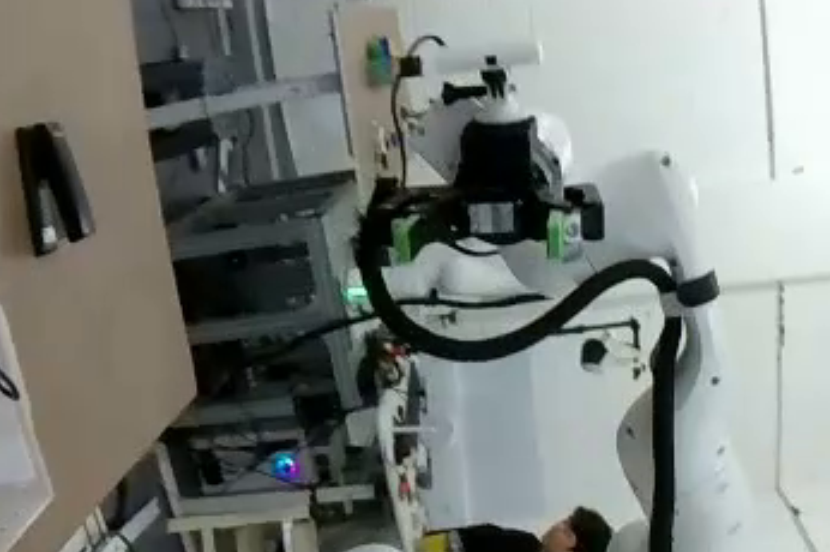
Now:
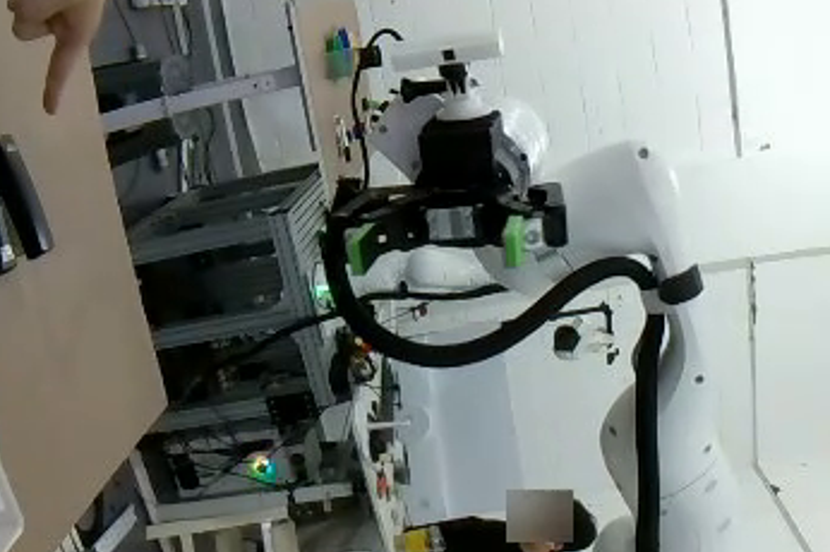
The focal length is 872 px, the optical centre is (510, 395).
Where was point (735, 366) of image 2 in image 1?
[761, 389]
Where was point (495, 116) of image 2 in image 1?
[531, 121]
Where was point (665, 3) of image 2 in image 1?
[704, 23]
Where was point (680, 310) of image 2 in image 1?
[697, 314]
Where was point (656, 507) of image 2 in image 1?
[669, 506]
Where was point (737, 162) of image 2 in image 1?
[771, 184]
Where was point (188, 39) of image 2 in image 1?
[230, 41]
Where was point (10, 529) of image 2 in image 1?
[40, 497]
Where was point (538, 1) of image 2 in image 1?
[578, 17]
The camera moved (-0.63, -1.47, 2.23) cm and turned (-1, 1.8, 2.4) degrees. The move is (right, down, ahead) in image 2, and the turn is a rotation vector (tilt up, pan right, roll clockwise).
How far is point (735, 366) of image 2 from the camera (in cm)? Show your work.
Match in image 1: (761, 389)
Lens distortion: small
Corrected for the turn = (761, 389) rotated by (1, -1.8, -2.4) degrees = (731, 364)
Shift in x = 731 - 735 = -4 px, too small to triangulate
Depth: about 447.1 cm
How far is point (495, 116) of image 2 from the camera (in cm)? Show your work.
Match in image 1: (531, 121)
Lens distortion: too large to triangulate
Depth: about 58.3 cm
